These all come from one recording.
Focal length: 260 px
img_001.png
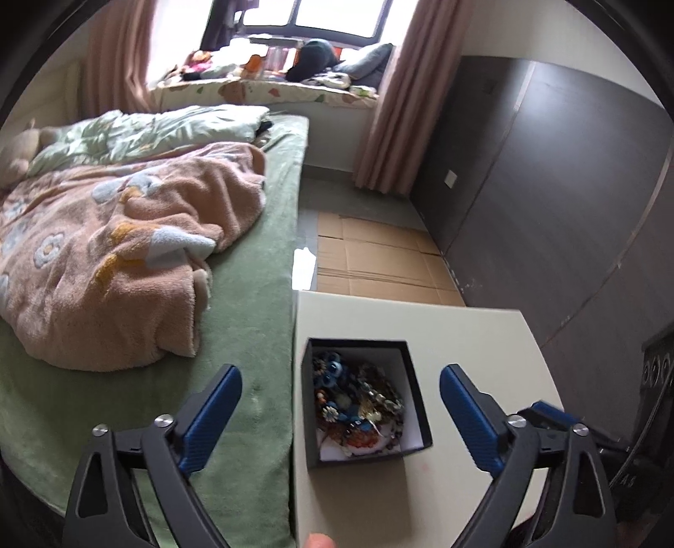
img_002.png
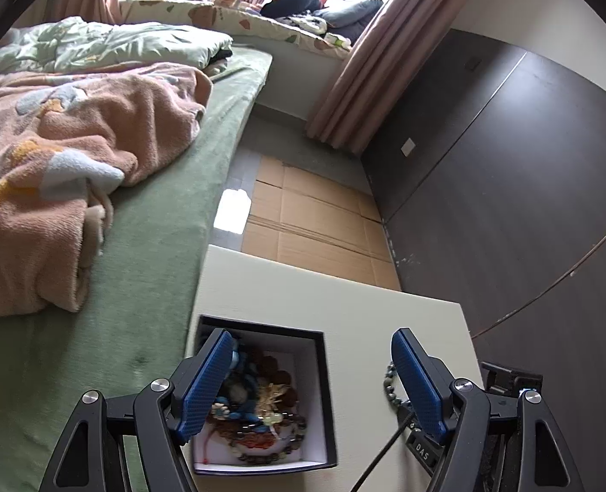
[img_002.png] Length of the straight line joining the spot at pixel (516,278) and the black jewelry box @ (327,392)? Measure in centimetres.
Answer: 74.5
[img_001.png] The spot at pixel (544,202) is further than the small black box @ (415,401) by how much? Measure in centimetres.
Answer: 44.7
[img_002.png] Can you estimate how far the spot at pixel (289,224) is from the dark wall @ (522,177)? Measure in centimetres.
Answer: 90.4
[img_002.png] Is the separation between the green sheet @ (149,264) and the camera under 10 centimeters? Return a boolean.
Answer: false
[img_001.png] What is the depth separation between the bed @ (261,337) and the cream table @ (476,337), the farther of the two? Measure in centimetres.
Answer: 7.7
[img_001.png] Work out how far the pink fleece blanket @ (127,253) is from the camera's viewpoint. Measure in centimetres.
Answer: 20.2
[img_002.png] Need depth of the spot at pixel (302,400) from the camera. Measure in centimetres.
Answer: 21.0
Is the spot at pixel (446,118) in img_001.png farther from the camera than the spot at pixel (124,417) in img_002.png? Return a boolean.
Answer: true
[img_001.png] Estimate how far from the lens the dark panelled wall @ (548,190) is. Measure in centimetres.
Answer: 64.6
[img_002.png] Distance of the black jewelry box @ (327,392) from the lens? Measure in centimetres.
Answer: 18.6
